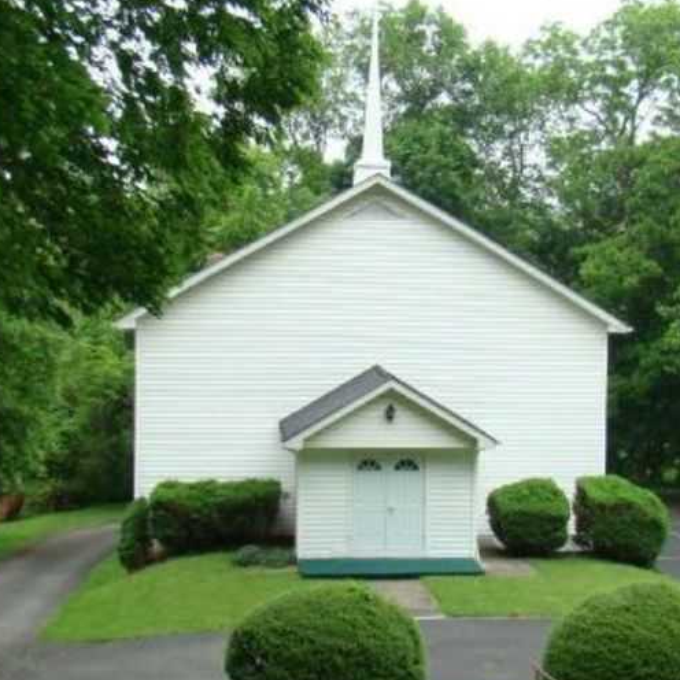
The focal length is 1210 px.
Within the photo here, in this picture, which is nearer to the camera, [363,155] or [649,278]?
[363,155]

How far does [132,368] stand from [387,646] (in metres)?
35.2

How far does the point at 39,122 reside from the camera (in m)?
7.95

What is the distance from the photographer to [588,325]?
3016cm

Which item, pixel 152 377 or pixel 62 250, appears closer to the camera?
pixel 62 250

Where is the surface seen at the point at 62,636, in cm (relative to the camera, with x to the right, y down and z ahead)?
(-467, 500, 2063)

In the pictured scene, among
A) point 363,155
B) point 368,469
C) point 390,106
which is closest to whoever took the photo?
point 368,469

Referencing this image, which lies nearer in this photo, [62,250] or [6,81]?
[6,81]

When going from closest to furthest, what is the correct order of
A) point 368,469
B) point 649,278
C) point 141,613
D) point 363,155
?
1. point 141,613
2. point 368,469
3. point 363,155
4. point 649,278

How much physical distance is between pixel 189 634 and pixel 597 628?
9001 mm

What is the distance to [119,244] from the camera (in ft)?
33.1

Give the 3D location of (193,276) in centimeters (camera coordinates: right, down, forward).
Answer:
(-346, -151, 2897)

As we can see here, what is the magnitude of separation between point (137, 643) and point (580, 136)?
128ft

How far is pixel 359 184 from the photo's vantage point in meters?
29.5

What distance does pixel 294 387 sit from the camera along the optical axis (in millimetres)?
29303

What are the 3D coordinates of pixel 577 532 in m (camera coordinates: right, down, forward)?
(5.71, 4.63, 28.85)

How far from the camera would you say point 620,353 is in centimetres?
4740

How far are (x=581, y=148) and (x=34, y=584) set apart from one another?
32727mm

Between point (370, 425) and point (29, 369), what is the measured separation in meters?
8.10

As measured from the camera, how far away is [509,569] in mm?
25851

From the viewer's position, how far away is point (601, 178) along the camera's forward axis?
165 ft

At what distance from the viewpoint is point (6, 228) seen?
8.97 metres

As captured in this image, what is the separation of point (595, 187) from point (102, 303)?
4294 centimetres
